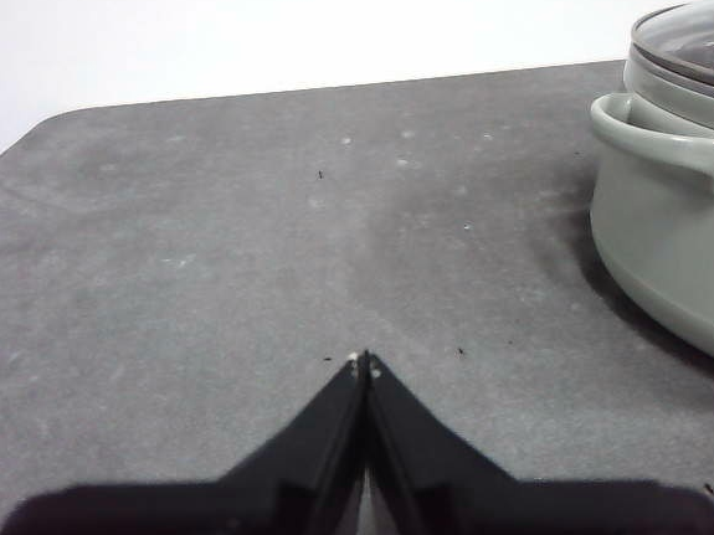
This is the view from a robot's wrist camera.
> Quick one: the pot at (x=667, y=241) nearer the lens than the spot at pixel (x=350, y=322)?
A) No
B) Yes
B)
> Please estimate how far the pot at (x=667, y=241) lies from the spot at pixel (x=350, y=322).
A) 6.8 inches
B) 14.1 inches
A)
> Estimate the camera's range to the spot at pixel (x=334, y=510).
A) 1.0 inches
B) 3.5 inches
C) 1.9 inches
D) 0.6 inches
B)
> Which is nearest the camera out of the spot at pixel (x=39, y=4) and the spot at pixel (x=653, y=354)?
A) the spot at pixel (x=39, y=4)
B) the spot at pixel (x=653, y=354)
B)
> Which is farther from the spot the photo was taken from, the spot at pixel (x=129, y=334) or the spot at pixel (x=668, y=241)?
A) the spot at pixel (x=129, y=334)
B) the spot at pixel (x=668, y=241)
A)
> What's the distance from my viewpoint to the spot at pixel (x=211, y=42)?
A) 16.2 inches
B) 9.1 inches
C) 28.8 inches
C)
